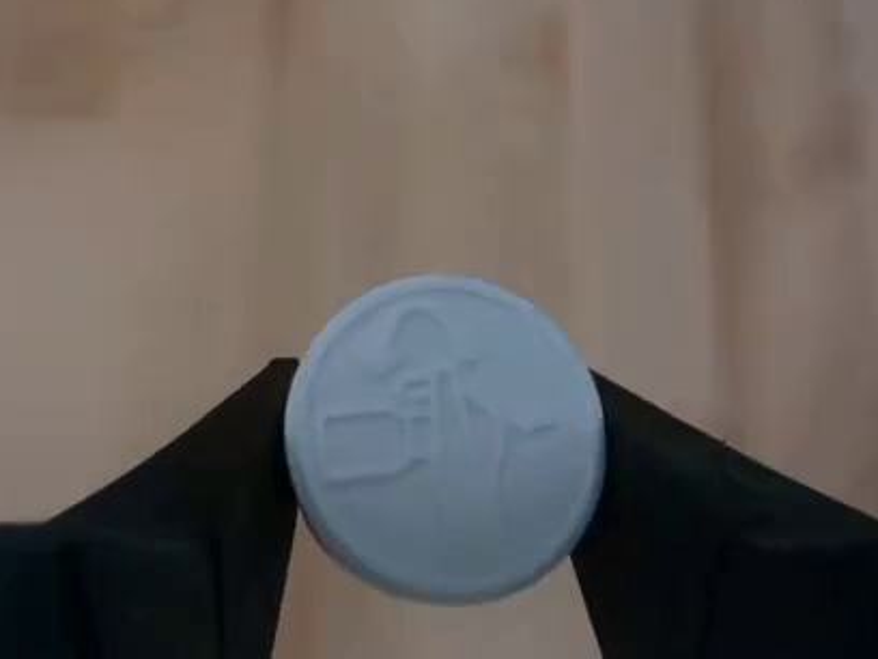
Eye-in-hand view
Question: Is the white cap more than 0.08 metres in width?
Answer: no

